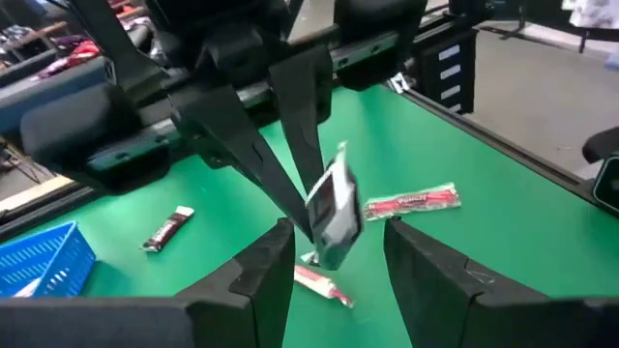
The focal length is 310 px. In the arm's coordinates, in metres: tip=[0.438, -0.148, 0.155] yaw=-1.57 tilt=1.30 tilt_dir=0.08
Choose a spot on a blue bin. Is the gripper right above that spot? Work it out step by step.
Blue bin: at (65, 269)
Going straight down, the gripper lands: below the image
Error right in the image ≈ -0.320 m
Error up in the image ≈ 0.132 m
Image right, in the arm's axes = (cos(yaw), sin(yaw)) = (cos(-1.57), sin(-1.57)) = (0.001, -1.000)
Image up, in the arm's axes = (-sin(yaw), cos(yaw)) = (1.000, 0.001)
Move = error right * image right + error up * image up = -0.320 * (0.001, -1.000) + 0.132 * (1.000, 0.001) = (0.132, 0.320) m
Target = tip + move = (0.438, -0.148) + (0.132, 0.320) = (0.570, 0.172) m
Length of the move = sqrt(0.132^2 + 0.320^2) = 0.346 m
Lined up (within 0.02 m)? 0.346 >= 0.02, so no
